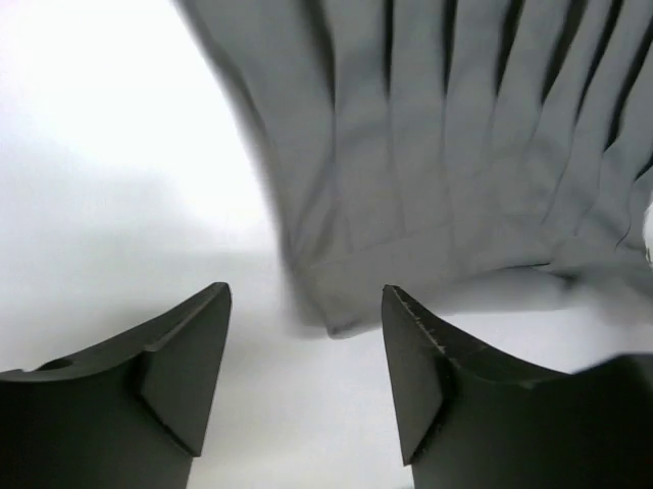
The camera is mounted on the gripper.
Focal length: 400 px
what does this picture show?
a dark grey pleated piece of fabric lying on a plain white surface, with two dark gripper fingers at the bottom of the view.

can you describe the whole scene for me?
a piece of dark grey fabric with folds running through it spreads across the upper right of the view, resting on a bright white surface. two dark gripper fingers come in from the bottom left and bottom right corners, and the left side of the surface is empty and brightly lit.

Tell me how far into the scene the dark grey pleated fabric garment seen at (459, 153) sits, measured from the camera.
Somewhere near 11.5 in.

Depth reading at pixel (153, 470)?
Maybe 3.3 in.

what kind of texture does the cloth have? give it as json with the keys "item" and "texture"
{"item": "cloth", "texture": "pleated, with rows of long folds"}

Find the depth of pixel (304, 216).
That's 10.0 in.

